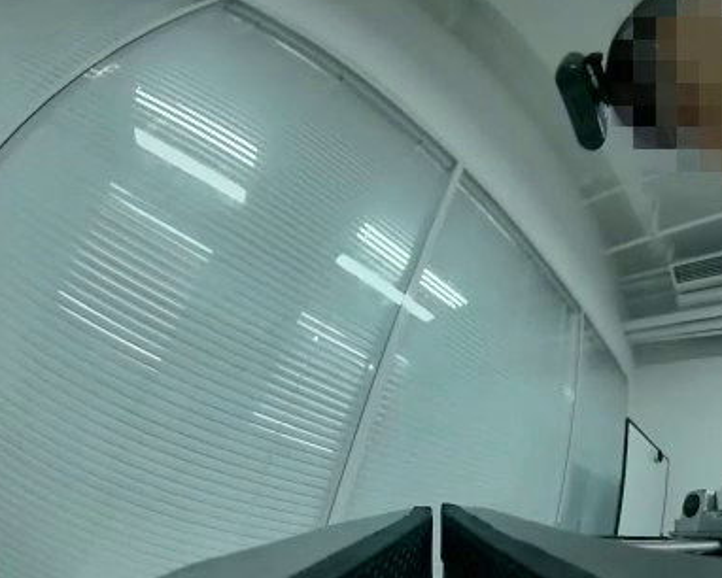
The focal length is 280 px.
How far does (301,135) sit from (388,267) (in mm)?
445

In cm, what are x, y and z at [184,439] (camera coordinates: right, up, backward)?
(-34.3, -25.5, -45.9)

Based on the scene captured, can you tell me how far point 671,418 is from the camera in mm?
1233

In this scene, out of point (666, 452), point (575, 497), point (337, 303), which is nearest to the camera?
point (337, 303)

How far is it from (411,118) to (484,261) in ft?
1.949

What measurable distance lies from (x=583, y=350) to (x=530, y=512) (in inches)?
37.71

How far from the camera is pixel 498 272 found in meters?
1.039

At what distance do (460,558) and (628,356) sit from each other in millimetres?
2667

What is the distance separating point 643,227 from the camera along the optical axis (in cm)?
156.4

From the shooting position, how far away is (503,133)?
4.591ft

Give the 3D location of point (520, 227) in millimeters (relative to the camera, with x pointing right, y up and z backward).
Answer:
(689, 304, -1169)

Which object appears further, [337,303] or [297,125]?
[297,125]

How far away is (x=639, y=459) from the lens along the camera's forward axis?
2.618 feet

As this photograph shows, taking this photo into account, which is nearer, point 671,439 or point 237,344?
point 237,344

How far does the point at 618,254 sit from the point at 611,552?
2.805 meters

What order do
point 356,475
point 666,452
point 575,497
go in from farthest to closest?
point 666,452, point 575,497, point 356,475

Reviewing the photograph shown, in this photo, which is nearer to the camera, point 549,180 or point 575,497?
point 575,497

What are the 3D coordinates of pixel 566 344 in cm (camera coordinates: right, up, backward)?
(100.8, -23.3, -116.6)

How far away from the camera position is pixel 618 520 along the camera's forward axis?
1.947ft

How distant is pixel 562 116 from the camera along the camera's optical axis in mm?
1600

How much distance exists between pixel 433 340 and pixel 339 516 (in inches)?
20.54

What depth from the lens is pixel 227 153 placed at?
68.4 centimetres

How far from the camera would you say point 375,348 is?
2.297ft
